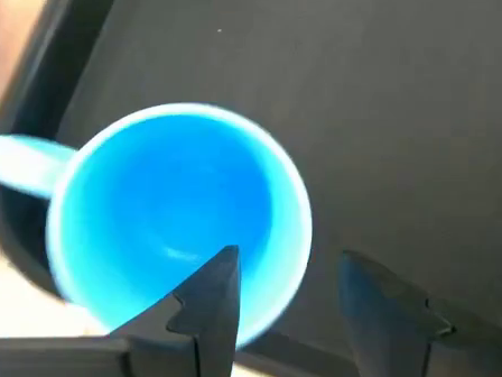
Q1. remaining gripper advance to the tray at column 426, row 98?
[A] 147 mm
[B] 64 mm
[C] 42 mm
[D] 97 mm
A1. A

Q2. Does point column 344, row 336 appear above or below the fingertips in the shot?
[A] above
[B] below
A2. B

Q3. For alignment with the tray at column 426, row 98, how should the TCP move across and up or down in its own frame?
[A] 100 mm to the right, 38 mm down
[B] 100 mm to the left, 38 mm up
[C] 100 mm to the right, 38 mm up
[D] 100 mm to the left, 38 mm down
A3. C

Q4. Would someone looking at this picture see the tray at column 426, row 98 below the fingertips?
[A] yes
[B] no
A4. B

